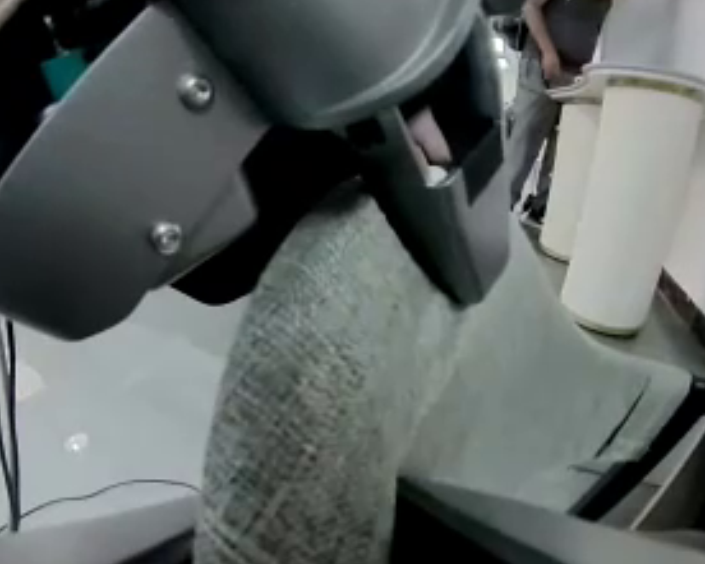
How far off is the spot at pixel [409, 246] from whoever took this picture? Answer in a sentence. From the lens, the spot at pixel [409, 246] is about 10.8 cm away.
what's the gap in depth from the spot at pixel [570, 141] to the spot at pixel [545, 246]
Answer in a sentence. Taking the spot at pixel [570, 141] as the reference, the spot at pixel [545, 246] is farther away by 23.3 cm.
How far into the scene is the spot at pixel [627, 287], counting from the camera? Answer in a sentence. The photo places the spot at pixel [627, 287] at a depth of 96.9 cm.
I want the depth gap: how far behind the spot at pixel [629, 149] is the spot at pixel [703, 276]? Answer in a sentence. With the spot at pixel [629, 149] set to zero depth, the spot at pixel [703, 276] sits at 15.0 cm.
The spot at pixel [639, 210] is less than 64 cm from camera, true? no
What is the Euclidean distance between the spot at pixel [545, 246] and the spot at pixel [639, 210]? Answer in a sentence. Going straight from the spot at pixel [545, 246] to the spot at pixel [639, 210] covers 83.2 cm.
